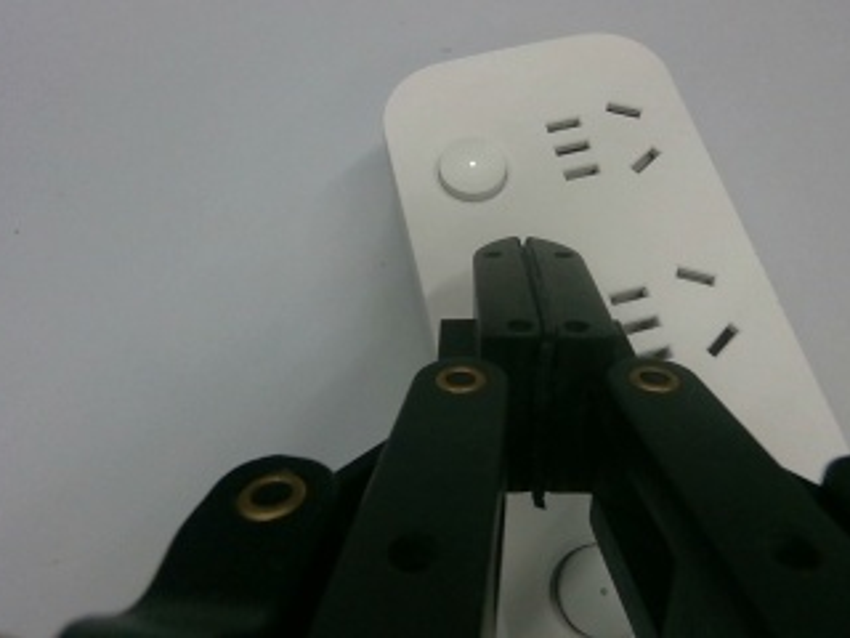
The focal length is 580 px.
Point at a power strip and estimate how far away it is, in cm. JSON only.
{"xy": [548, 150], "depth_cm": 12.8}
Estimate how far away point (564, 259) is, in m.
0.100
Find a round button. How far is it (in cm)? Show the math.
Location: (474, 163)
Edges: (439, 170), (506, 170)
Span in the image = 506 - 439 = 67 px
True span ≈ 1.4 cm
Depth = focal length * true span / span in the image = 580 * 1.4 / 67 = 12.1 cm
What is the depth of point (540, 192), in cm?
12.4
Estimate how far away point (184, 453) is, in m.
0.133
